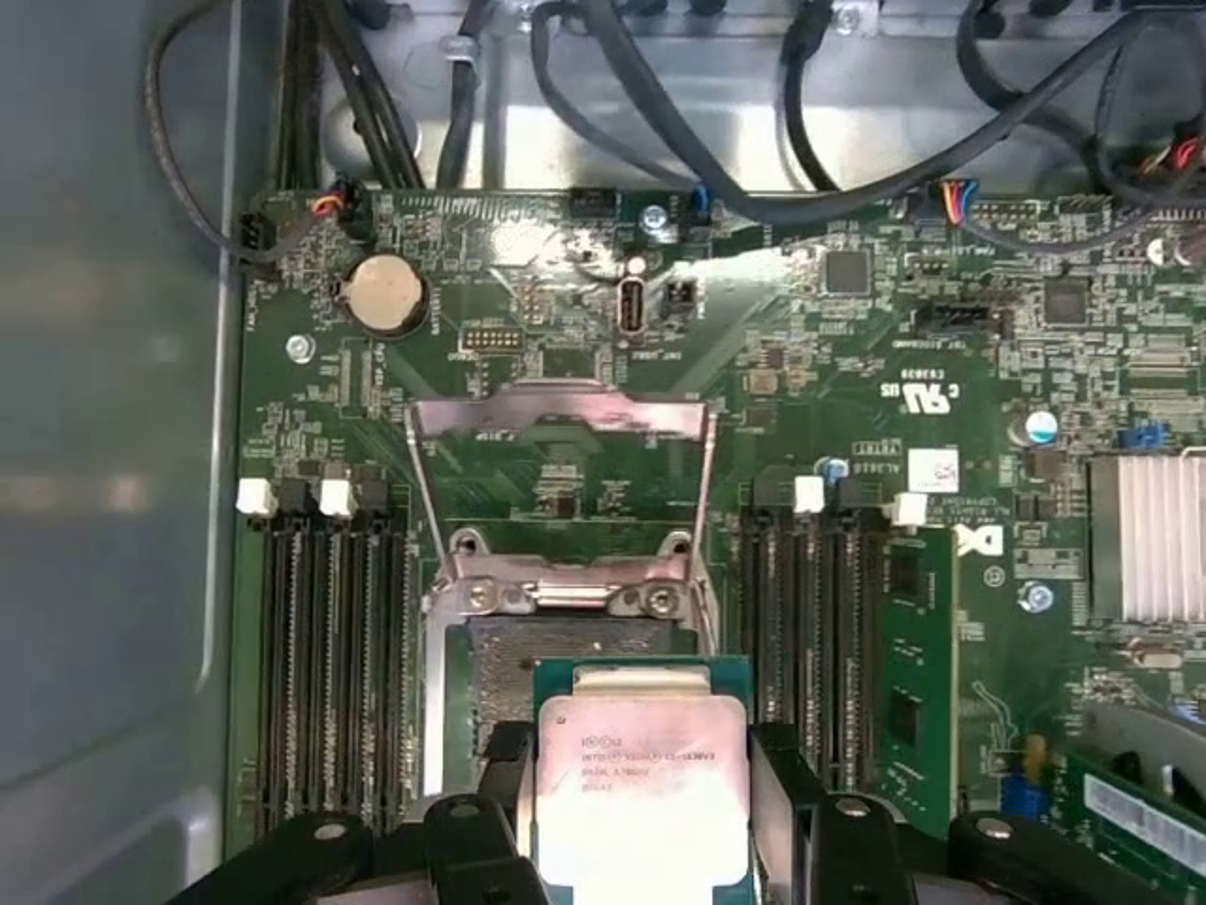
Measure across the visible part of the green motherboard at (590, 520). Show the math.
Physical size ≈ 21.8 cm
Edge pixels: (242, 520), (1091, 520)
Size in pixels = 1091 − 242 = 849 px
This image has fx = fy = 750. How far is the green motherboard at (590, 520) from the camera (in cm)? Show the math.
Depth = focal length × physical size / size in pixels = 750 × 21.8 / 849 = 19.3 cm
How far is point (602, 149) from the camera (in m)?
0.216
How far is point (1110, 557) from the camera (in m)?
0.188
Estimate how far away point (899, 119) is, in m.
0.215
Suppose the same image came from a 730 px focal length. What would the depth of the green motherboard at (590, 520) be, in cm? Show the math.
Depth = focal length × physical size / size in pixels = 730 × 21.8 / 849 = 18.7 cm
